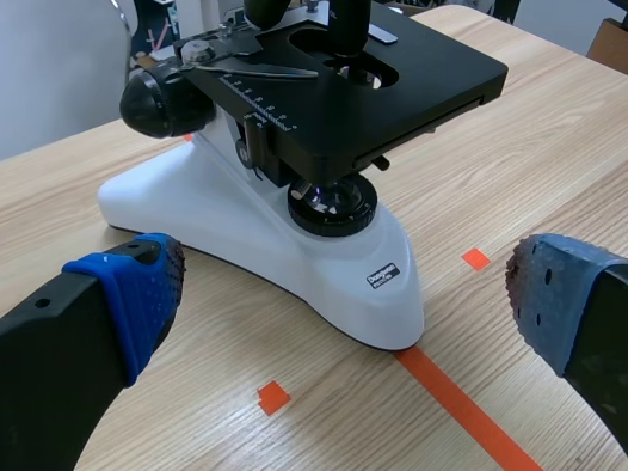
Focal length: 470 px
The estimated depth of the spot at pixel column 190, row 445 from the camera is 11.6 inches.
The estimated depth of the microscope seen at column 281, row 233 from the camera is 13.4 inches.
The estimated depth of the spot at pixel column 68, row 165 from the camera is 19.3 inches.
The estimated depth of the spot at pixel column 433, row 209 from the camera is 17.9 inches.
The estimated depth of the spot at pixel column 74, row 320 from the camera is 3.3 inches.
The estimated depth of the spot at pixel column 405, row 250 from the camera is 13.4 inches.
